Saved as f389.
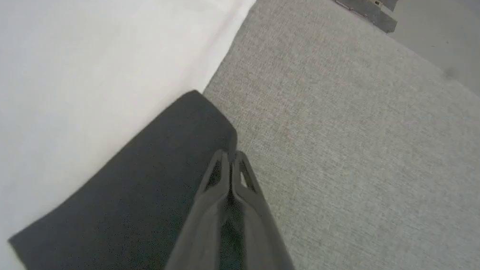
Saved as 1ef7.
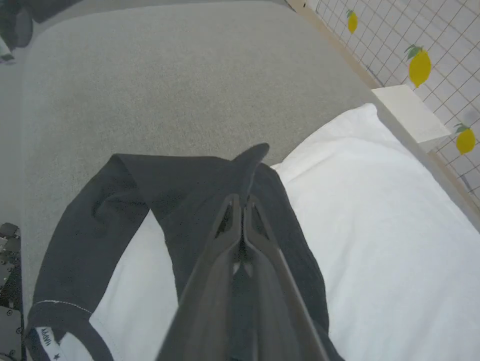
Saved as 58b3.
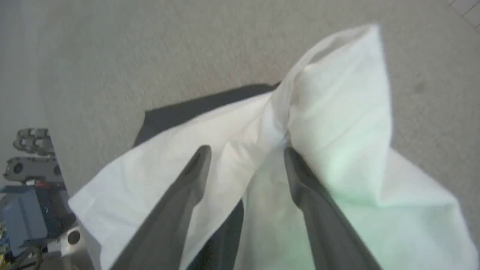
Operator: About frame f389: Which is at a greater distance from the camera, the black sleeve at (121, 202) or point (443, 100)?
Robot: point (443, 100)
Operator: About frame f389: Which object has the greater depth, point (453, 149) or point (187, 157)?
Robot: point (453, 149)
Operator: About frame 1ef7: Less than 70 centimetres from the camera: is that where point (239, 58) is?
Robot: yes
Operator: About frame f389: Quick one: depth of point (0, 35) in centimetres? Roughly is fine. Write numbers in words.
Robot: eleven centimetres
